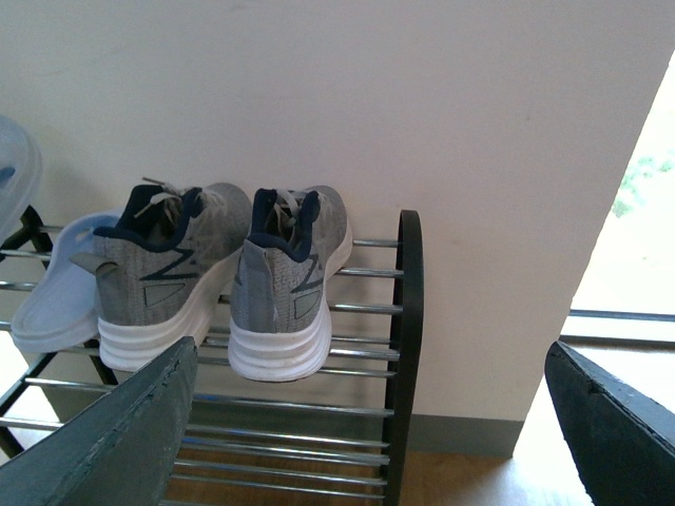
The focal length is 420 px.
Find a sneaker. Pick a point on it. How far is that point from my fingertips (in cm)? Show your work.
Where the fingertips would meet: at (370, 352), depth ≈ 10.0 cm
Sneaker: at (306, 220), depth ≈ 35.0 cm
Ahead = object depth - fingertip depth = 35.0 - 10.0 = 25.0 cm
Right of the fingertips ≈ -3.4 cm
Down from the fingertips ≈ -5.3 cm
Distance = sqrt(ahead^2 + right^2 + down^2) = sqrt(25.0^2 + (-3.4)^2 + (-5.3)^2) = 25.8 cm
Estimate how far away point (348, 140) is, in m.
0.513
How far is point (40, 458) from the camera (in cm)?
6.3
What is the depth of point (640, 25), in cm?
42.7
